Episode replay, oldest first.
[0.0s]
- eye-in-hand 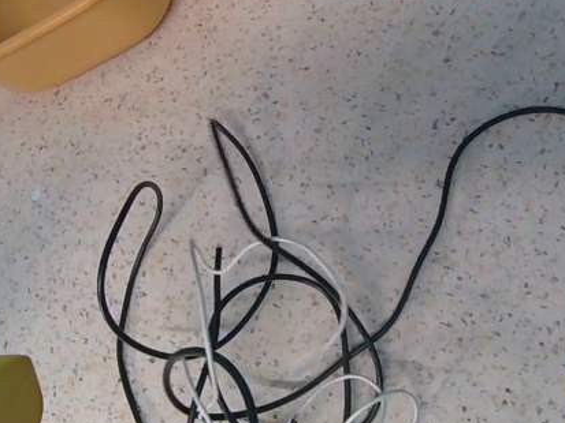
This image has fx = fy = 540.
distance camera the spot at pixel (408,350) 257 millimetres
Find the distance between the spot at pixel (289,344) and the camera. 277 millimetres
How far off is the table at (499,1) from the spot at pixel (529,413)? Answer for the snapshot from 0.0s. 203 millimetres
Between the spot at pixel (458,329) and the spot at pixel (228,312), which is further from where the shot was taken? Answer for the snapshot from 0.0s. the spot at pixel (228,312)
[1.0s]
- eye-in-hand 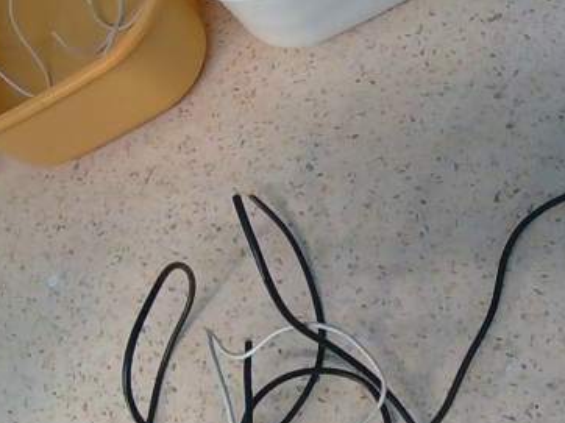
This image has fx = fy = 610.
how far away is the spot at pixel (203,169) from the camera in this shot 352 millimetres
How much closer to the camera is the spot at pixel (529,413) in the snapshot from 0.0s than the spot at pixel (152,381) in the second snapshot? 85 millimetres
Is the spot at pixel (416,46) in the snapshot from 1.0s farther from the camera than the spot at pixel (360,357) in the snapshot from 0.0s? yes
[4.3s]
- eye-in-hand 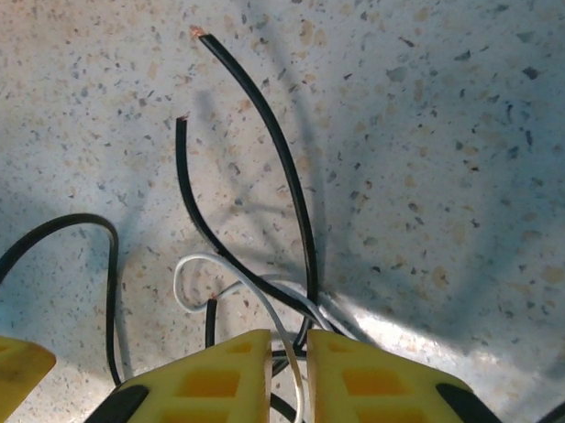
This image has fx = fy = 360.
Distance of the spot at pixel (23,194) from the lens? 165 millimetres
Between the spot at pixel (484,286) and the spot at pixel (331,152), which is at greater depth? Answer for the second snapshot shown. the spot at pixel (331,152)
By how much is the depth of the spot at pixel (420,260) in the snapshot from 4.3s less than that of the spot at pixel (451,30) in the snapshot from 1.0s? 223 millimetres
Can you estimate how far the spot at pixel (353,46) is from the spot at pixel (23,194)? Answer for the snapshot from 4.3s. 161 millimetres
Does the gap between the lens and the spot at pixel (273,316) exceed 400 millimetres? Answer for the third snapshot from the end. no
